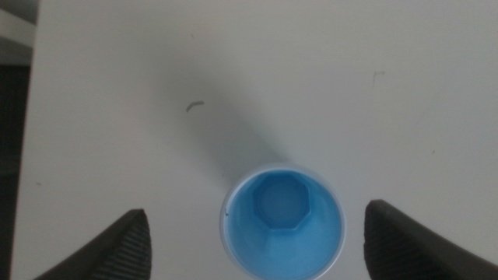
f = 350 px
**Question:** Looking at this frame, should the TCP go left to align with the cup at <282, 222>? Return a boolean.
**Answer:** False

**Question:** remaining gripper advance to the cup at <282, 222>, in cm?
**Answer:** 12.8 centimeters from the fingertips.

